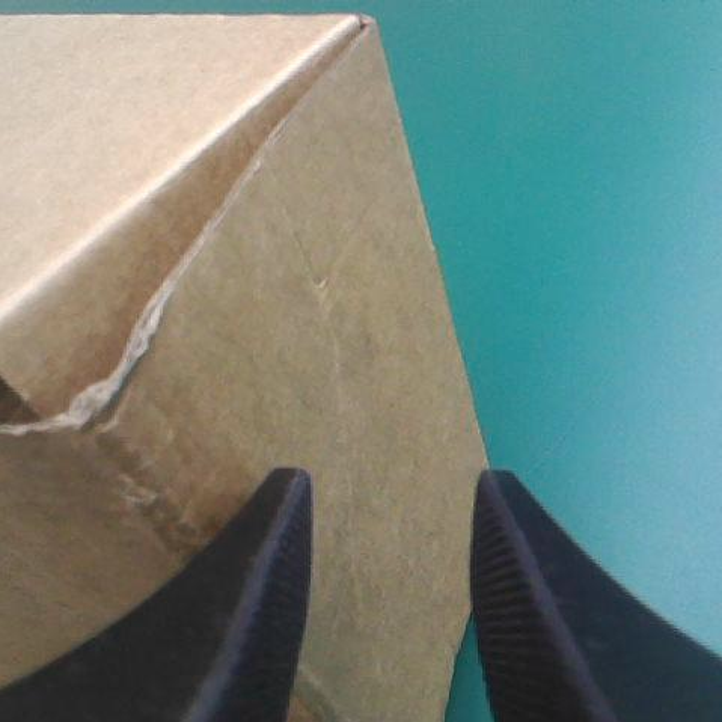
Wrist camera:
| sideways move to the box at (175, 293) | 1.2 inches left |
| the box above/below tool axis (wrist cam) | 1.6 inches up |
